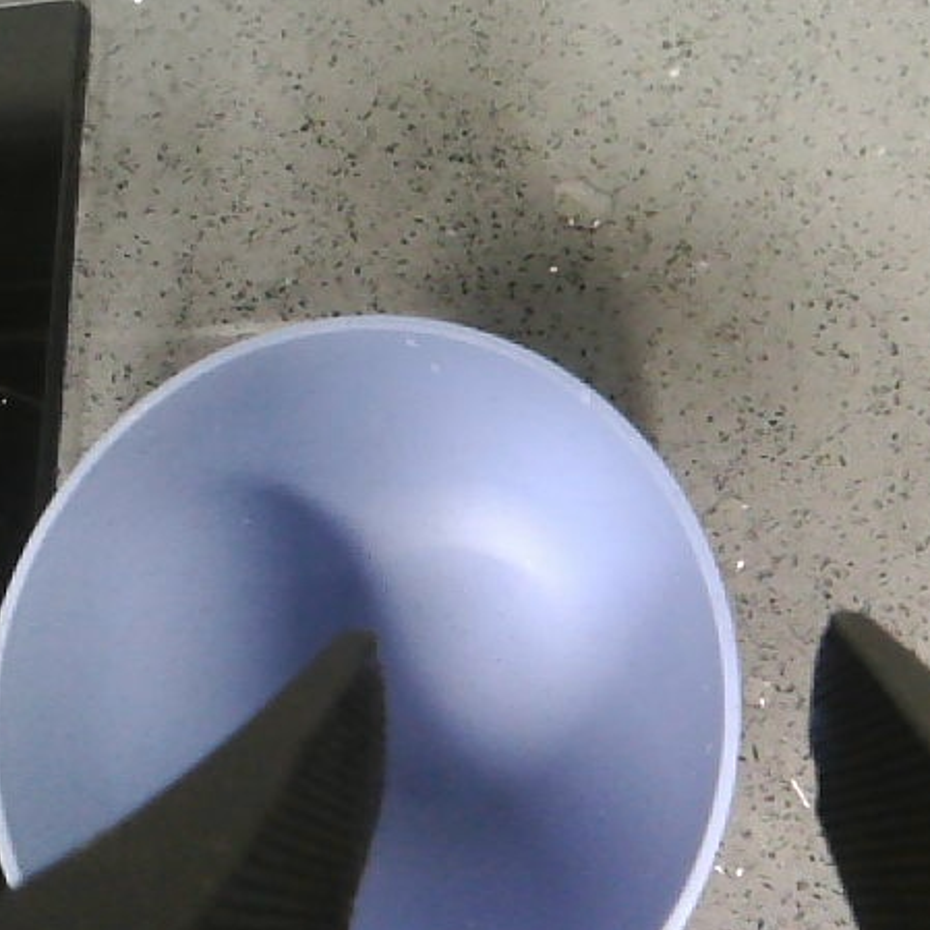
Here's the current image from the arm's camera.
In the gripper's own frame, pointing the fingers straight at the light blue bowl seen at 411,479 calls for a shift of 1.9 inches to the left and 1.3 inches down.
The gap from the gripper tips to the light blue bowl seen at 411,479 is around 6.0 inches.
